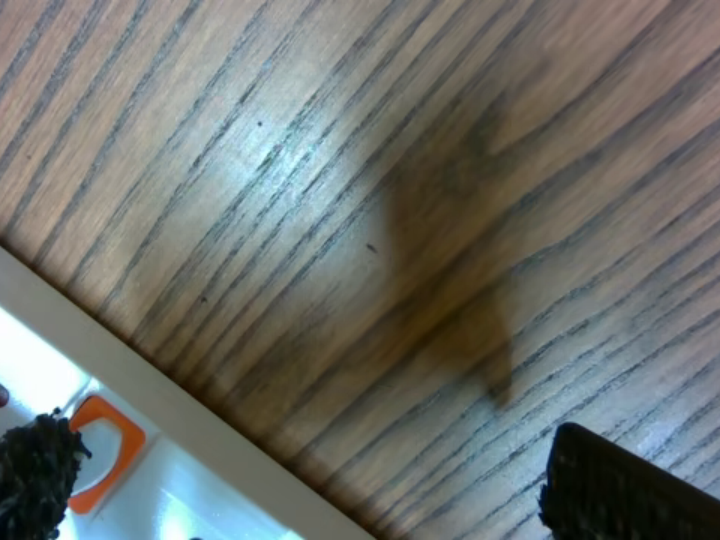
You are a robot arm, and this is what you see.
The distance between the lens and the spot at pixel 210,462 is 0.101 m.
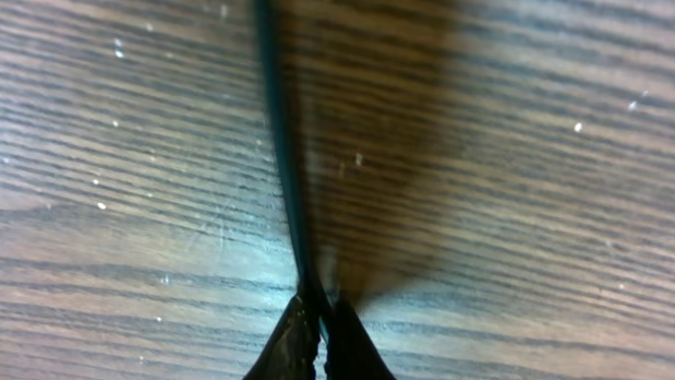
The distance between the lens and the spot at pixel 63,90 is 0.079 m.
